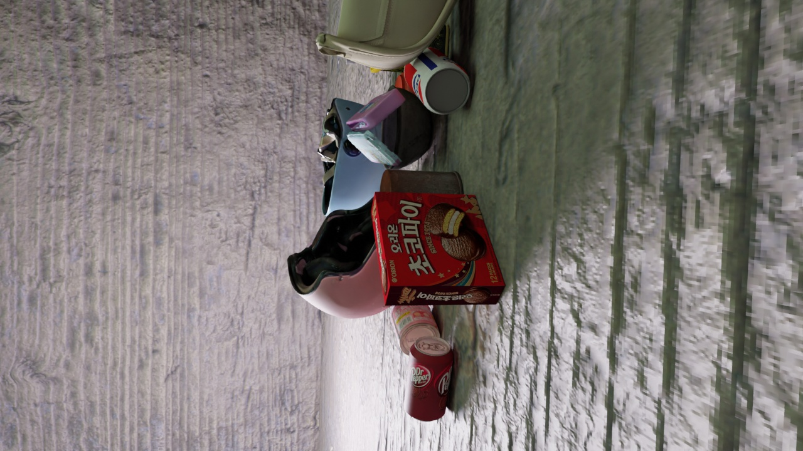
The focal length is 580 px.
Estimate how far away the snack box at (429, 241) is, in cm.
69.9
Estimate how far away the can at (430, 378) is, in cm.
83.9
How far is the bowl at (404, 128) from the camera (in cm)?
99.4
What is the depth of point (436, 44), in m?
0.893
